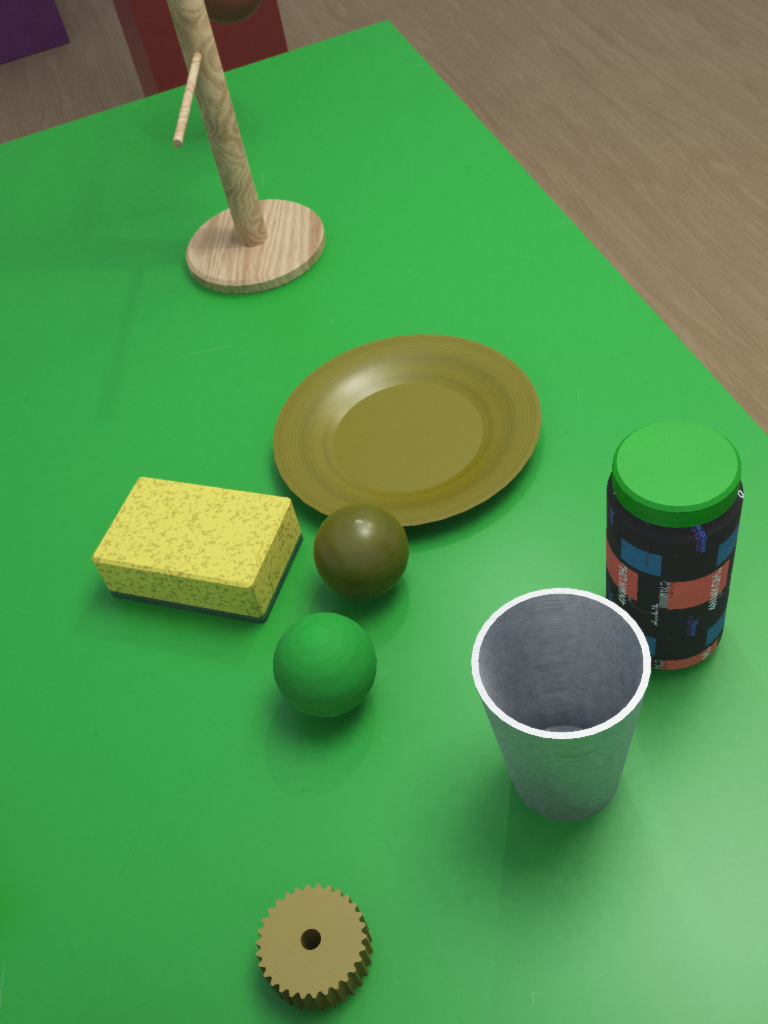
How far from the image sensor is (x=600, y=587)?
0.628 m

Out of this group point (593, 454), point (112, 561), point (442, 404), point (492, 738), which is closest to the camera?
point (492, 738)

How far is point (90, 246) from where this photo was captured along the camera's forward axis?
0.945 m

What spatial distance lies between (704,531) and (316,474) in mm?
287

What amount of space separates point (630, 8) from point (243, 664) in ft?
7.229

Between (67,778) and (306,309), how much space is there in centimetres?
40.8

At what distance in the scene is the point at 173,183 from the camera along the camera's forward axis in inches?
39.10

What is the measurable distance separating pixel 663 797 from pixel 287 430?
34.6 centimetres

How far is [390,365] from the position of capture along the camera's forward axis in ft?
2.516

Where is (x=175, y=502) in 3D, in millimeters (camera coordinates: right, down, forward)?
(-130, -6, 669)

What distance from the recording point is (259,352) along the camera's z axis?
815 millimetres

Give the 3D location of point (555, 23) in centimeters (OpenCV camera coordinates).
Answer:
(37.9, -108.0, 237.7)

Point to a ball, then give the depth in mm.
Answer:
(361, 551), 608 mm

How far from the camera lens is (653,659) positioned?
575 mm

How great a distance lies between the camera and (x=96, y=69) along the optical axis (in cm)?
257.2

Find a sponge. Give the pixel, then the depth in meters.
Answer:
(200,549), 0.641 meters

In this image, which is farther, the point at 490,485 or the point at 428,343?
the point at 428,343

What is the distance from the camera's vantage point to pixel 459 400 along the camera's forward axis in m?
0.742

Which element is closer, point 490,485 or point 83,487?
point 490,485
